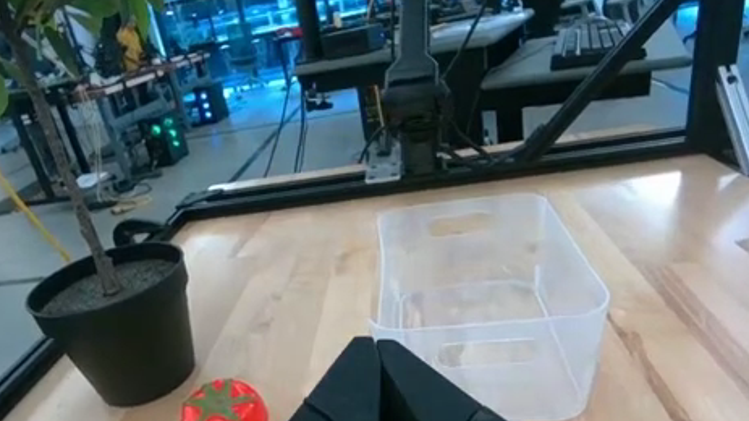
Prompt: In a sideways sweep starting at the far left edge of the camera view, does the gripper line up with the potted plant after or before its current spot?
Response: Before.

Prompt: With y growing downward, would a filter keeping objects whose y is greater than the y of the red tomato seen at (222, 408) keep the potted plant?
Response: No.

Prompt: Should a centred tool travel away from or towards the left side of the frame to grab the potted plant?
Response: Towards.

